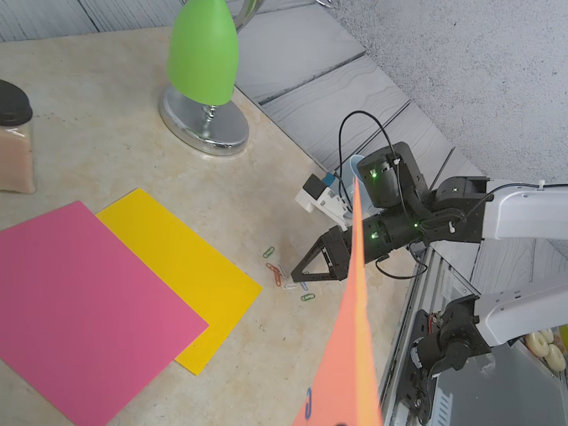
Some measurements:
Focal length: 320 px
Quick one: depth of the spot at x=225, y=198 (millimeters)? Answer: 548 mm
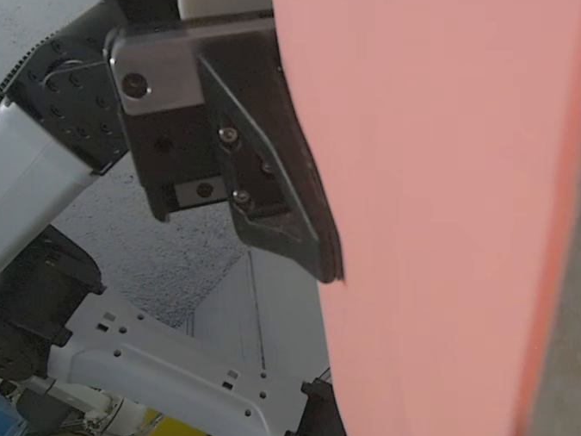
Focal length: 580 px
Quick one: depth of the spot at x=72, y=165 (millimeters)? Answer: 357 mm
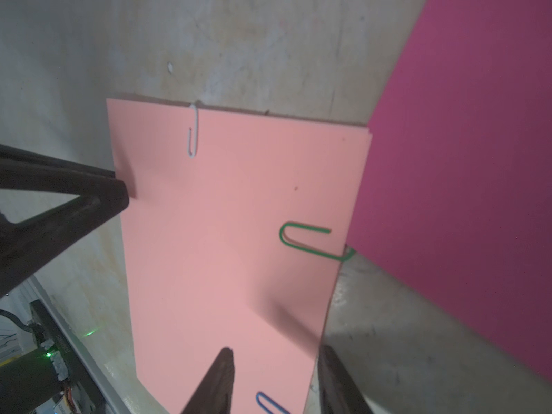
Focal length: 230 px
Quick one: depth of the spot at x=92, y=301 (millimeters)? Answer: 228 mm
